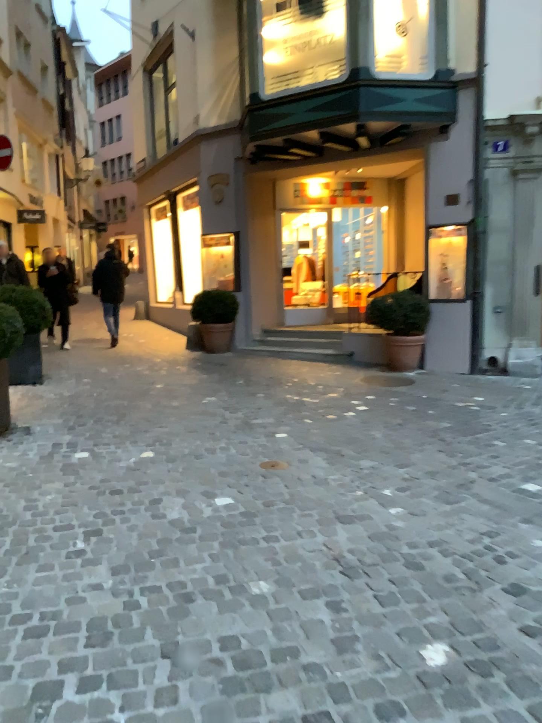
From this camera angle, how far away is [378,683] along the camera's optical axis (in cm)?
189

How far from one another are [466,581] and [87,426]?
342 cm

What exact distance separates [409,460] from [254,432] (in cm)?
132

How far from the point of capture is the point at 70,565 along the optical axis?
2.66m

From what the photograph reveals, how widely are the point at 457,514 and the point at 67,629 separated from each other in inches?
79.7

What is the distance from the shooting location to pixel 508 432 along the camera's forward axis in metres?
4.79

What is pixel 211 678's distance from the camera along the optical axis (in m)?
1.93

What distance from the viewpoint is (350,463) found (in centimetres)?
411

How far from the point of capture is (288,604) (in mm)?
2352

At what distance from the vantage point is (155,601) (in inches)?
93.3

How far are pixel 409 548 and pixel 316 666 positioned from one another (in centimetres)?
100

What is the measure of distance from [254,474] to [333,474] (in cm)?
51

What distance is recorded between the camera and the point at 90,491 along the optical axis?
355 centimetres

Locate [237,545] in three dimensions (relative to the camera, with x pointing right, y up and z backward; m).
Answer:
(-0.16, -0.91, -2.86)

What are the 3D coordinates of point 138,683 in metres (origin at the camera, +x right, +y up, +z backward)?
(-0.42, -1.04, -1.90)

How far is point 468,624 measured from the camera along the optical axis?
222cm

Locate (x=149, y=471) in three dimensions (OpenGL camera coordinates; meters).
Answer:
(-0.78, -0.77, -3.90)
